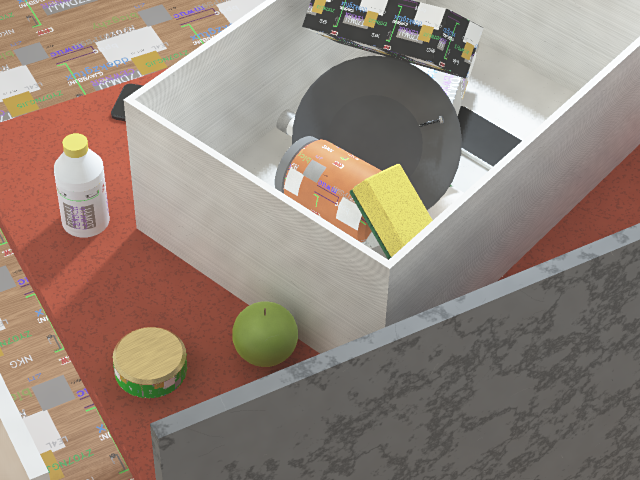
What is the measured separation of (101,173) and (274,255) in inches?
10.63

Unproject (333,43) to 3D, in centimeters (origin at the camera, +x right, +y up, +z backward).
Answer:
(1.9, 27.0, -205.9)

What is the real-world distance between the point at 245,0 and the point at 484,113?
137.0 centimetres

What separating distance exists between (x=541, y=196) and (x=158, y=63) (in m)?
1.514

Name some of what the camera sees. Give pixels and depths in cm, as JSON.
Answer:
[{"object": "bottle", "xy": [81, 188], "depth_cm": 184.3}, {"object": "plate", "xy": [386, 120], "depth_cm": 187.9}]

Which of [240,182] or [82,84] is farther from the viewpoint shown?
[82,84]

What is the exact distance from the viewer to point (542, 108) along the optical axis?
208.6 centimetres

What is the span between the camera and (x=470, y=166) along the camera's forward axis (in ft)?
6.578

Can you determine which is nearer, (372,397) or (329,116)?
(372,397)

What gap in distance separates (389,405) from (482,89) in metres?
0.652

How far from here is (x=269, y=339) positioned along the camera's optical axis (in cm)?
172.3

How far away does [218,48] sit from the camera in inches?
72.60

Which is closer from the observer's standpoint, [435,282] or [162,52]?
[435,282]

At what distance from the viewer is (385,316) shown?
1.645 metres

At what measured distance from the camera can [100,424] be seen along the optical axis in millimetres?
2551

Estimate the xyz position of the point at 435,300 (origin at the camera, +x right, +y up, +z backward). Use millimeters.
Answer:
(134, -70, -1738)

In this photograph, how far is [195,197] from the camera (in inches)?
69.89

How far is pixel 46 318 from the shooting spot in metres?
2.706
